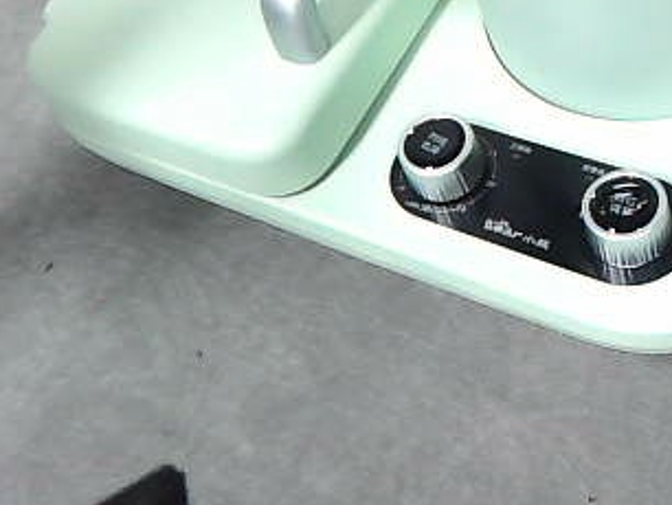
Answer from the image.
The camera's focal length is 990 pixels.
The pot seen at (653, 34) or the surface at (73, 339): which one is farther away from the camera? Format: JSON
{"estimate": "surface at (73, 339)"}
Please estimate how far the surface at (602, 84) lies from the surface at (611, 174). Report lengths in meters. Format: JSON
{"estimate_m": 0.041}
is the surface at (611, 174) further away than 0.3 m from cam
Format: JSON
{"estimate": true}
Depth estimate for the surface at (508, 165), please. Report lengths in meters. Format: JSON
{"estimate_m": 0.409}
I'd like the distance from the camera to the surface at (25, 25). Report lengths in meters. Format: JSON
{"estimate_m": 0.655}
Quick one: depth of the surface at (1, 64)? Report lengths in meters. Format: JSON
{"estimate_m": 0.643}
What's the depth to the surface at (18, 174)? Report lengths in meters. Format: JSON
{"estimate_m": 0.589}
